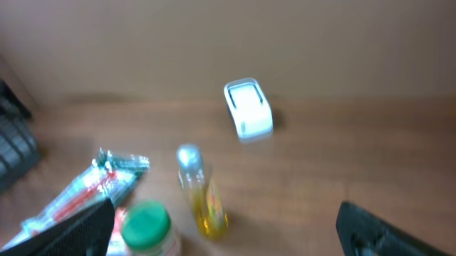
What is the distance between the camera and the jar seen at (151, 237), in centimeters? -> 29.7
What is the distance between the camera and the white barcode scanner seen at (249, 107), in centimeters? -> 54.3
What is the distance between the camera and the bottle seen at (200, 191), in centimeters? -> 30.5
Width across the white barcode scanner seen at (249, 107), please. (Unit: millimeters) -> 92
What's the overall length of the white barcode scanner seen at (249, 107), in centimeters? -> 15.9
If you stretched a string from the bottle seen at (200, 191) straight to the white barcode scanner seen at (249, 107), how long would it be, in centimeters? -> 28.6
